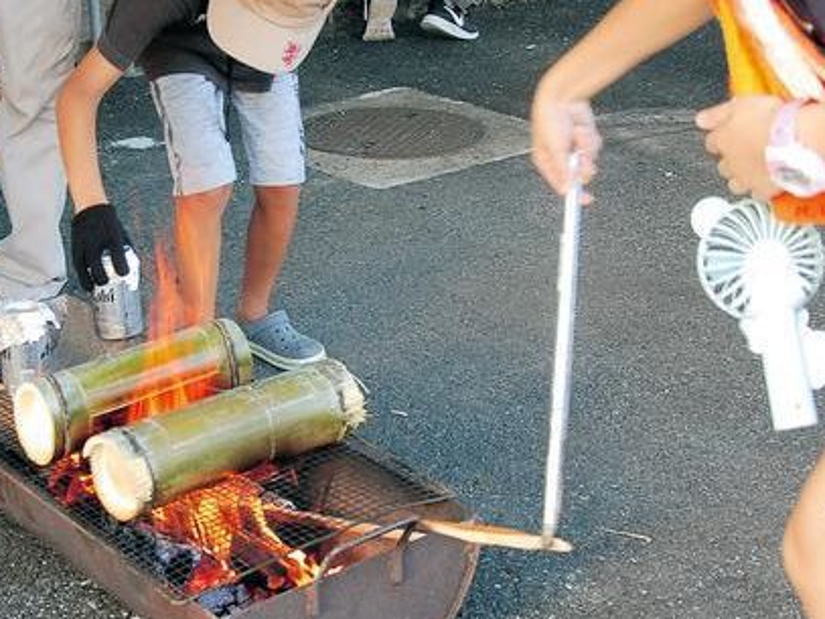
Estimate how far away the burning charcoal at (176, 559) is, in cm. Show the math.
Opposite edges: (147, 537), (199, 557)
Real size ≈ 10.1 cm
Size in pixels = sqrt((199 - 147)^2 + (557 - 537)^2) = 56 px
Focal length ≈ 1430 px
Depth = focal length * real size / size in pixels = 1430 * 10.1 / 56 = 257.9 cm
